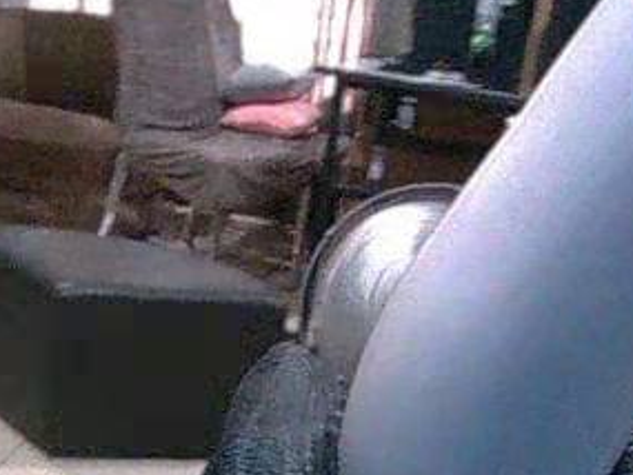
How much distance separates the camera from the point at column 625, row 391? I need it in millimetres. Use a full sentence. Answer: The camera sees the point at column 625, row 391 at a depth of 65mm.
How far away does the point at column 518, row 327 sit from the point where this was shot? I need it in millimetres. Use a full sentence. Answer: Relative to the camera, the point at column 518, row 327 sits at a depth of 65mm.
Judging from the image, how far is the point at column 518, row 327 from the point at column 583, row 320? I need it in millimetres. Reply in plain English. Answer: Straight-line distance, the point at column 518, row 327 to the point at column 583, row 320: 5mm.
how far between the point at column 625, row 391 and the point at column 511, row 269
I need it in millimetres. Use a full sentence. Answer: The real-world distance between the point at column 625, row 391 and the point at column 511, row 269 is approximately 12mm.
